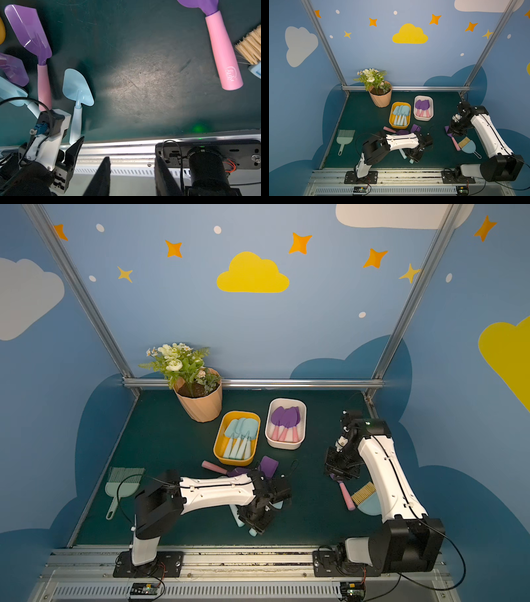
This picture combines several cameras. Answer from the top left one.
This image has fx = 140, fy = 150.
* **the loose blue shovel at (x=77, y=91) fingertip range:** 9.2 inches
